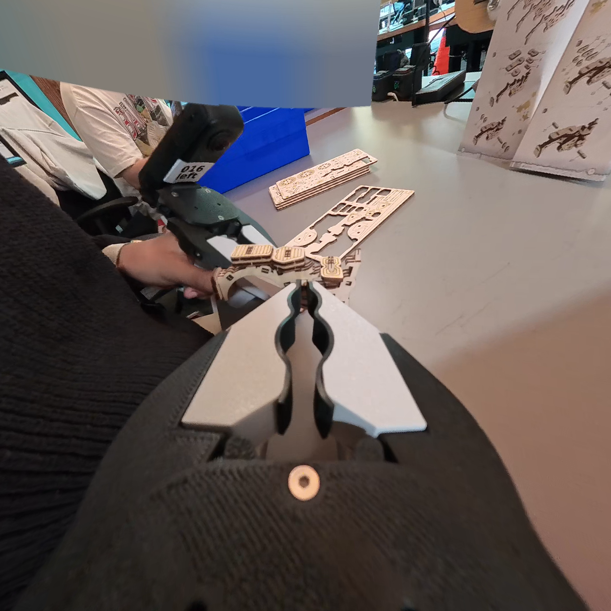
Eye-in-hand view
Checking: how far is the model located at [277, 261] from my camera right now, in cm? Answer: 14 centimeters
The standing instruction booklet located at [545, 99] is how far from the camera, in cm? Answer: 27 centimeters
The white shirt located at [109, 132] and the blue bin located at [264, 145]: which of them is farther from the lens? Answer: the white shirt
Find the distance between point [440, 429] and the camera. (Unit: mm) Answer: 64 millimeters
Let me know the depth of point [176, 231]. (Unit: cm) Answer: 22 centimeters
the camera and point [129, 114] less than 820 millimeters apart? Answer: nope
